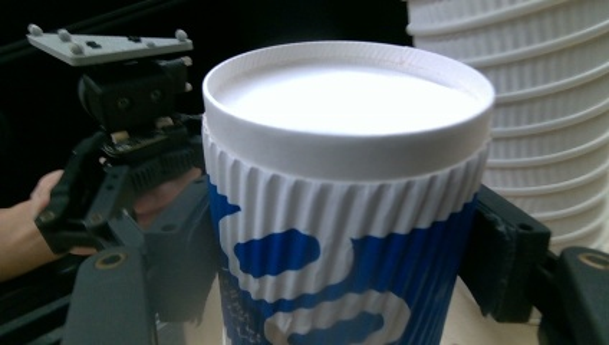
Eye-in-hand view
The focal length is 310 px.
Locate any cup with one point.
345,178
